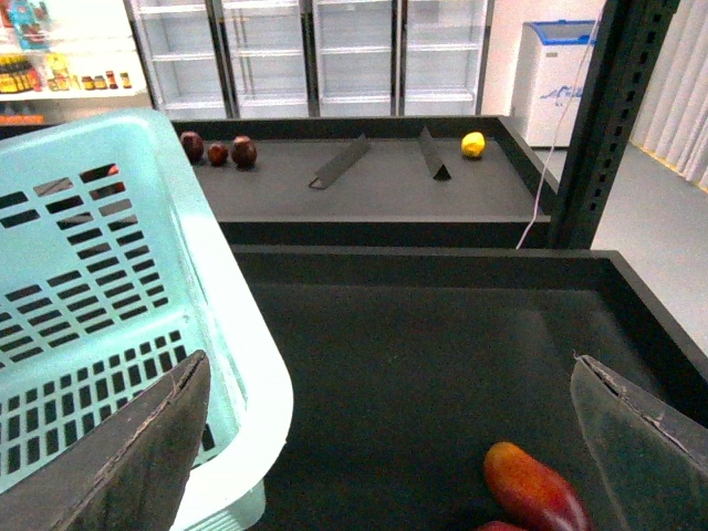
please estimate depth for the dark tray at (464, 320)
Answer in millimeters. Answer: 737 mm
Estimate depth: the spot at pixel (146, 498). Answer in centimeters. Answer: 7.4 cm
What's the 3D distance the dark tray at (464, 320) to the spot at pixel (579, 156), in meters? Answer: 0.333 m
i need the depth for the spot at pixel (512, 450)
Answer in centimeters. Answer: 49.7 cm
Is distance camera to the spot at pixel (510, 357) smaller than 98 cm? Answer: yes
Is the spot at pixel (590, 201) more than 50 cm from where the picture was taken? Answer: yes
